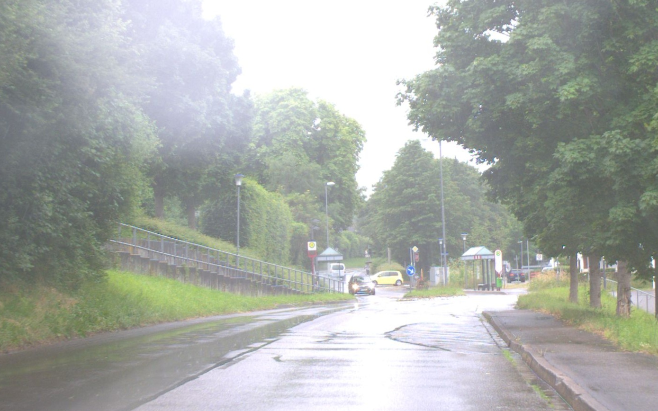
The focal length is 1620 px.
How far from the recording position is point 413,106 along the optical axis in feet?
113

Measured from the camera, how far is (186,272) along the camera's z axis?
161 feet

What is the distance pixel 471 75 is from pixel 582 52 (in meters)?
2.40

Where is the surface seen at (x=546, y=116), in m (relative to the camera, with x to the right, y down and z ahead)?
(4.05, -1.64, 30.18)

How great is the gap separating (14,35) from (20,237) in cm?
386

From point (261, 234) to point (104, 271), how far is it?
47.3 metres

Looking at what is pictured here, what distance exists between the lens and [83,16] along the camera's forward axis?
24107 millimetres

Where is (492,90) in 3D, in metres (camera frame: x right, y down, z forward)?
(3.14, -2.19, 31.14)

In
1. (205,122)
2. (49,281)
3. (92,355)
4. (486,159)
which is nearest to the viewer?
(92,355)

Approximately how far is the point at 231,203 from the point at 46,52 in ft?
182

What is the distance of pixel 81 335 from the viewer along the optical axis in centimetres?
2595

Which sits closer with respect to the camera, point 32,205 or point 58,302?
point 32,205

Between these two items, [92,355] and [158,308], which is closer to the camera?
[92,355]

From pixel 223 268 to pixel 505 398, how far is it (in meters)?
40.1

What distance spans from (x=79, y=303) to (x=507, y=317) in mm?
10689

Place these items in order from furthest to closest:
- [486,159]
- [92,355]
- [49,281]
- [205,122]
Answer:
[205,122], [486,159], [49,281], [92,355]

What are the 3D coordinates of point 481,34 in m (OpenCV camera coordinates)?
(3.14, -3.51, 33.50)

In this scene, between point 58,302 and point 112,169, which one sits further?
point 112,169

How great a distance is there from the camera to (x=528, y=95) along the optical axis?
99.7ft

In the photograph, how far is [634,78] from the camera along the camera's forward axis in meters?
30.4

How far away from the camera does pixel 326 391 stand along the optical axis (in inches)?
584

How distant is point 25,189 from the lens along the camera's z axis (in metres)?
26.5

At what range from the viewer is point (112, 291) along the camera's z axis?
32653 millimetres
